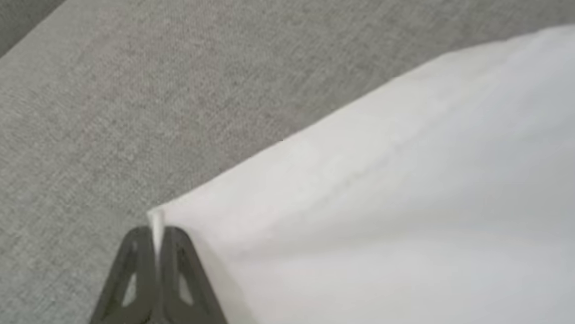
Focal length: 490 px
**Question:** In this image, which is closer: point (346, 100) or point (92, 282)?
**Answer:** Point (92, 282), by the look of it.

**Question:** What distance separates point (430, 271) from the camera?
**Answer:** It's about 11.2 cm away.

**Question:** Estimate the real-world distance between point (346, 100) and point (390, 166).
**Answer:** roughly 2.1 cm

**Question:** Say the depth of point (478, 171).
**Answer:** It's about 12.6 cm away.

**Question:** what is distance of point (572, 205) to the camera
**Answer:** The depth is 12.3 cm.

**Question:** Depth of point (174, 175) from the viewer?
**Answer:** Depth: 12.0 cm.

